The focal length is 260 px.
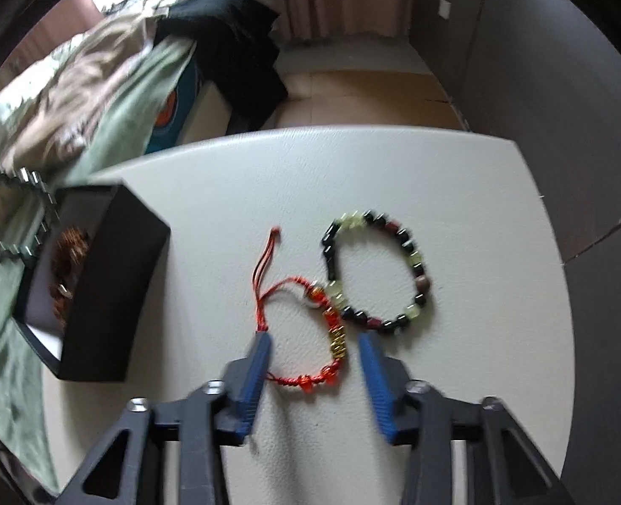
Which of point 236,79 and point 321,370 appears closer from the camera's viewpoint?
point 321,370

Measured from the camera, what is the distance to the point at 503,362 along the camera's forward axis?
106 mm

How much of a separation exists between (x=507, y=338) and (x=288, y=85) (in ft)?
3.678

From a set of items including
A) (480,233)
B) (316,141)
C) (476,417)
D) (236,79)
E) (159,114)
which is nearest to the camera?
(476,417)

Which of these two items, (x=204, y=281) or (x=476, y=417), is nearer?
(x=476, y=417)

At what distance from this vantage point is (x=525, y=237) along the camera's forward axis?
13.0cm

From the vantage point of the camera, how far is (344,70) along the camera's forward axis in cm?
94.0

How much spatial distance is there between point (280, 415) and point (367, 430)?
45 mm

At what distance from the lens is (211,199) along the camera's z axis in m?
0.169

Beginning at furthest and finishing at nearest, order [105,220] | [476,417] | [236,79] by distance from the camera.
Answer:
[236,79] > [105,220] > [476,417]

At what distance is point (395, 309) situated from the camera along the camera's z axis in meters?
0.127

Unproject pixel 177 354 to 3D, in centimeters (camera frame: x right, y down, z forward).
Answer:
(-7.9, 5.8, 13.1)

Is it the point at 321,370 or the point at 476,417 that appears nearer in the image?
the point at 476,417

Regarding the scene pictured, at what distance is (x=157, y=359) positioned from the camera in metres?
0.130

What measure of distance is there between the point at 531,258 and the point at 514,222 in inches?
1.05

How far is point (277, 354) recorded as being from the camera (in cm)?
12.6

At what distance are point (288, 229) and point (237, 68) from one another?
720 millimetres

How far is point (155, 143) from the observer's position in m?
0.386

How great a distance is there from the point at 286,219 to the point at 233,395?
10.7 cm

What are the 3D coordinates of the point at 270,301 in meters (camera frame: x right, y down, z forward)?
(-0.022, 0.026, 0.137)

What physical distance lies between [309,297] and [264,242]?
0.140 feet

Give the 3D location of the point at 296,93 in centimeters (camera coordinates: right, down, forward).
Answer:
(-5.8, -62.8, 89.3)

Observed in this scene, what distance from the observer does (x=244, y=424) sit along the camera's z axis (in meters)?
0.061
